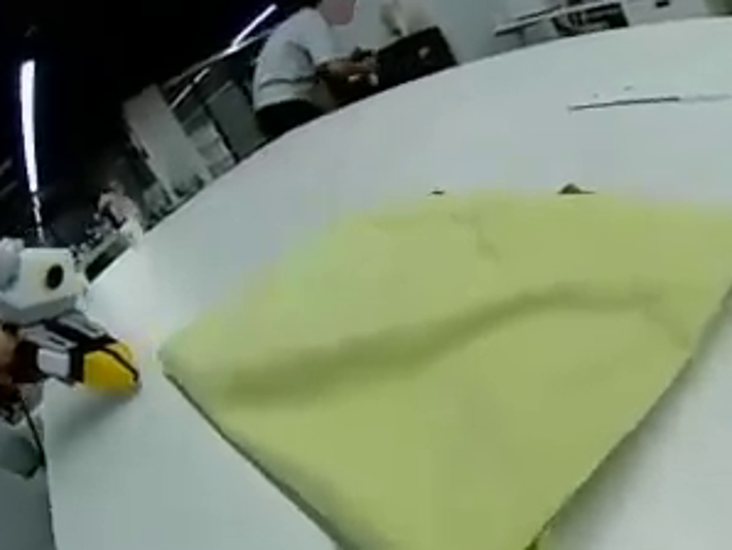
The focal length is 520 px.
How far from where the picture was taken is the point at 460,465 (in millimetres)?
147

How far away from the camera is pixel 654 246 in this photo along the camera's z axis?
0.19m

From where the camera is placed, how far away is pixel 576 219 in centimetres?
24.0

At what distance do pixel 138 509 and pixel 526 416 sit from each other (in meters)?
0.21

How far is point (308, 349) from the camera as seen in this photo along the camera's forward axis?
258 millimetres

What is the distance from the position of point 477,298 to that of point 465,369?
4.3cm

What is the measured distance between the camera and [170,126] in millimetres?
5441

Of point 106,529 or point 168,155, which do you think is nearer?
point 106,529

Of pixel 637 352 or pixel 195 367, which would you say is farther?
pixel 195 367

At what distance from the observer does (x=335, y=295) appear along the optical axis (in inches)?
11.95

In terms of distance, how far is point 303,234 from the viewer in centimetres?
49.2

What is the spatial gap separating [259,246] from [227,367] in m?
0.26

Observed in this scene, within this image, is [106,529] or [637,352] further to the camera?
[106,529]

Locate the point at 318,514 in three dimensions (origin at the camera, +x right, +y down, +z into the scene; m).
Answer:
(-0.019, 0.083, 0.168)

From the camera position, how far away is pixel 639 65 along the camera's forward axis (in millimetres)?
545

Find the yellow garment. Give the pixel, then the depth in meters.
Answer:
[455, 352], 0.199 meters

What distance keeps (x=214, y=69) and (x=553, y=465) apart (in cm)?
607.2

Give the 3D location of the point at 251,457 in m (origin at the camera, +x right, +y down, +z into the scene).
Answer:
(-0.054, 0.081, 0.222)
